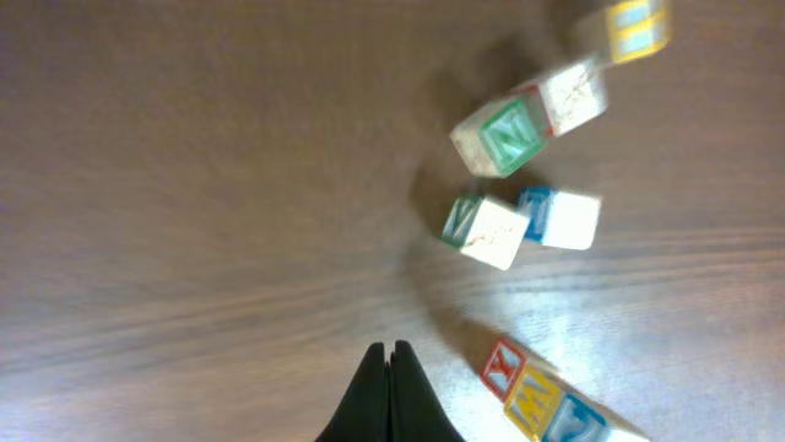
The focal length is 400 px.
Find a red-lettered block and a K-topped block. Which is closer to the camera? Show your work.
Red-lettered block: at (505, 362), depth ≈ 24.1 cm
K-topped block: at (486, 226), depth ≈ 20.9 cm
Compare the depths: 20.9 < 24.1
Closer to the camera: K-topped block
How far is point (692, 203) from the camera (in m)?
0.293
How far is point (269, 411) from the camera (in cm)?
21.9
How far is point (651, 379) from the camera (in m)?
0.305
